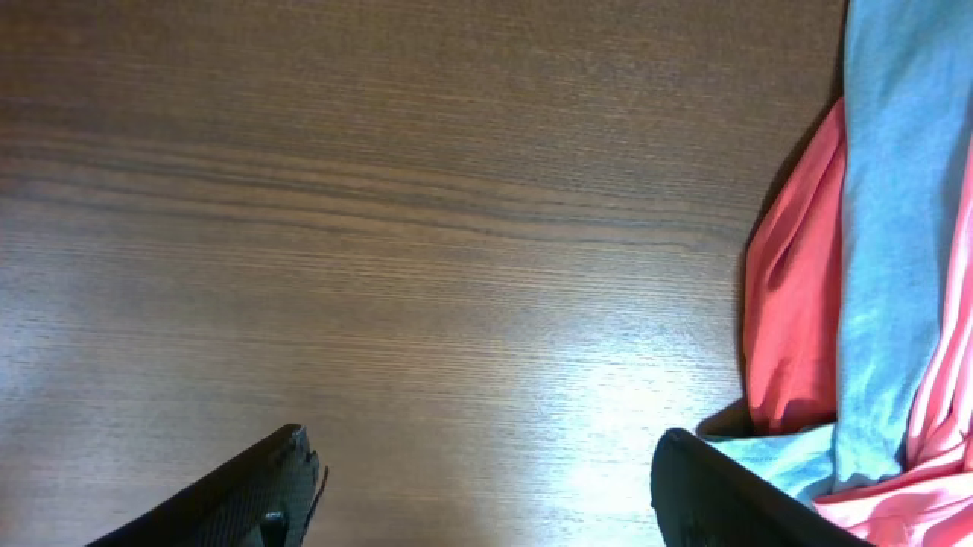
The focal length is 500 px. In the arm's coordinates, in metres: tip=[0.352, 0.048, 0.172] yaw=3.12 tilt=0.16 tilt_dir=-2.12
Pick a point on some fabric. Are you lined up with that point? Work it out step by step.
Fabric: pixel (909, 511)
Spot straight below the gripper: (456, 242)
Offset right in the picture ≈ 0.260 m
Offset up in the picture ≈ -0.152 m
Picture right, in the arm's axes = (cos(yaw), sin(yaw)) = (cos(3.12), sin(3.12)) = (-1.000, 0.022)
Picture up, in the arm's axes = (-sin(yaw), cos(yaw)) = (-0.022, -1.000)
Move = offset right × picture right + offset up × picture up = 0.260 × (-1.000, 0.022) + (-0.152) × (-0.022, -1.000) = (-0.257, 0.158) m
New position = tip + move = (0.352, 0.048) + (-0.257, 0.158) = (0.095, 0.206) m
Length of the move = √((-0.257)² + 0.158²) = 0.302 m
Lined up (within 0.02 m)? 0.302 ≥ 0.02, so no
